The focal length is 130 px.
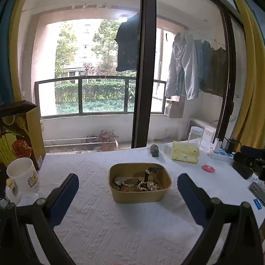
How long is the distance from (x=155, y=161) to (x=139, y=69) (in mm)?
452

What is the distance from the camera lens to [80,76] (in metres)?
1.703

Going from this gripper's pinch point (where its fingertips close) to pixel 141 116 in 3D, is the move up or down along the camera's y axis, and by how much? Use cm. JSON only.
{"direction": "up", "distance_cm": 12.3}

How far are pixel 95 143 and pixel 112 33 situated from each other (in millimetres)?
1908

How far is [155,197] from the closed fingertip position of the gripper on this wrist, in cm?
21.1

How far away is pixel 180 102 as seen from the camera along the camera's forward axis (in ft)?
7.210

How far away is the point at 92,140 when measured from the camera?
1975mm

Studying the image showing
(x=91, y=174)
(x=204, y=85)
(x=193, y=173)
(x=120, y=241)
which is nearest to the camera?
(x=120, y=241)

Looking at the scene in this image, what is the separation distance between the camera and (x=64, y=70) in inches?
62.55

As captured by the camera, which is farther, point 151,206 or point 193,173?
point 193,173

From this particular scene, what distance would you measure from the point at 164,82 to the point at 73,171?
87.83 inches

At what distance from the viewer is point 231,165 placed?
44.2cm

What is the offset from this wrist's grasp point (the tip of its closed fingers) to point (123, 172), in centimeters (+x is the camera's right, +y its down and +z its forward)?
(-2.1, 8.2, 24.5)

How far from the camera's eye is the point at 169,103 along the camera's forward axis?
2221mm

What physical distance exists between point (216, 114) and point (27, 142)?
247.6 cm

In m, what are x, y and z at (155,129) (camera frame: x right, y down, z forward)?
(0.426, -0.056, 2.308)

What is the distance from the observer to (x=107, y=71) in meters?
1.817

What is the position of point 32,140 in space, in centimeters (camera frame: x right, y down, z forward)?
(-33.1, 2.1, 31.8)

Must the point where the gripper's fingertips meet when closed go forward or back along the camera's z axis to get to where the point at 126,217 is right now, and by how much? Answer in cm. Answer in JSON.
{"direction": "forward", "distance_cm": 12.2}

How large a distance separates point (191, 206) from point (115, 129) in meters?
2.028

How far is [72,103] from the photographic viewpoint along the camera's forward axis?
71.98 inches

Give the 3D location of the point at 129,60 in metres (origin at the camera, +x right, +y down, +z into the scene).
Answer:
(-0.020, -0.780, 1.187)

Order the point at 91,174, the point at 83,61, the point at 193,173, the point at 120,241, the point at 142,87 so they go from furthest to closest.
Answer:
the point at 83,61, the point at 142,87, the point at 193,173, the point at 91,174, the point at 120,241

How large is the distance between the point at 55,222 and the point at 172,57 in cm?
179.9

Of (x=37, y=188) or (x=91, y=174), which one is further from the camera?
(x=91, y=174)

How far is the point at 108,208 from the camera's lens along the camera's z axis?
0.892 feet

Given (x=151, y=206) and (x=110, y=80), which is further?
(x=110, y=80)
